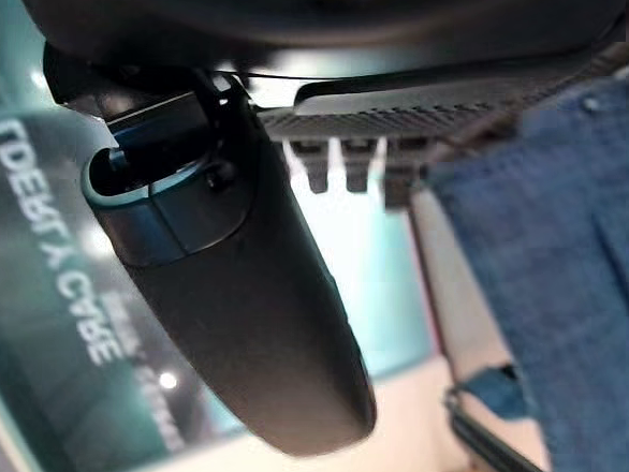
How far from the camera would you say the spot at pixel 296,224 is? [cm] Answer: 6.4 centimetres
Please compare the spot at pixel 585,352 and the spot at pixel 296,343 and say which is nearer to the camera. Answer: the spot at pixel 296,343
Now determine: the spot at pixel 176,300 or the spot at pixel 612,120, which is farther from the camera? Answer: the spot at pixel 612,120
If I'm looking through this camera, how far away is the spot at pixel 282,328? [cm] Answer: 6.6 centimetres
